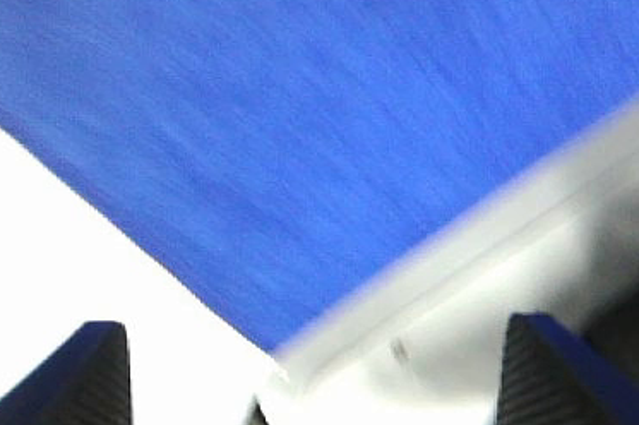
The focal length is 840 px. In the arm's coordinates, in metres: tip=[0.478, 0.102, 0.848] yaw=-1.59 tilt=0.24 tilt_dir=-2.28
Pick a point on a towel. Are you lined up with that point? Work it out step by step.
Towel: pixel (283, 23)
Where the gripper would land: (227, 62)
Gap right in the image ≈ 0.015 m
Gap up in the image ≈ 0.010 m
Image right, in the arm's axes = (cos(yaw), sin(yaw)) = (cos(-1.59), sin(-1.59)) = (-0.019, -1.000)
Image up, in the arm's axes = (-sin(yaw), cos(yaw)) = (1.000, -0.019)
Move = gap right × image right + gap up × image up = 0.015 × (-0.019, -1.000) + 0.010 × (1.000, -0.019) = (0.010, -0.015) m
Target = tip + move = (0.478, 0.102) + (0.010, -0.015) = (0.488, 0.087) m
Distance to move = √(0.010² + (-0.015)²) = 0.018 m
Lined up (within 0.02 m)? 0.018 < 0.02, so yes
